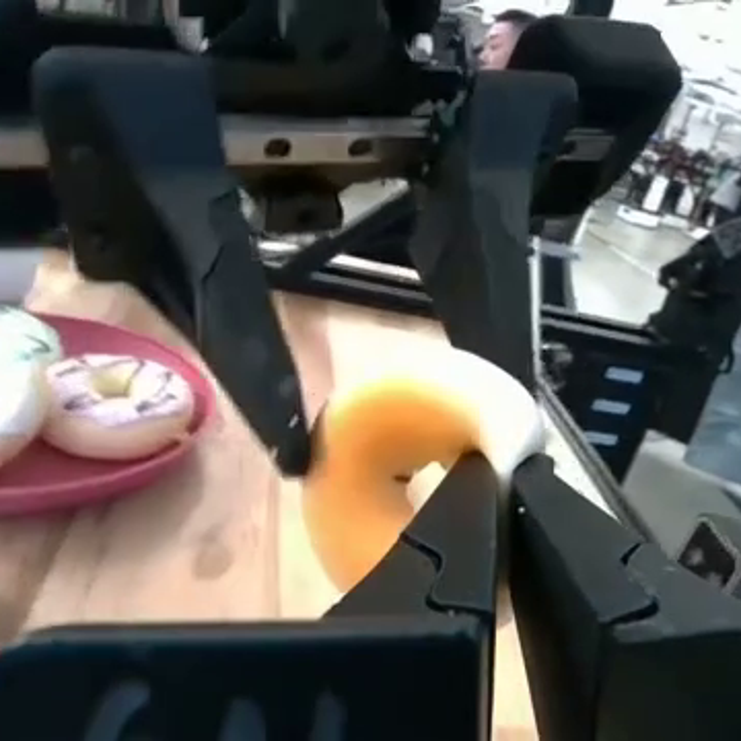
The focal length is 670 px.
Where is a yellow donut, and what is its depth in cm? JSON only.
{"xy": [439, 408], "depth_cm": 10.6}
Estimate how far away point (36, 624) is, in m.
0.259
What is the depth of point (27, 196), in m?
0.144
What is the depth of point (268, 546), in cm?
33.6
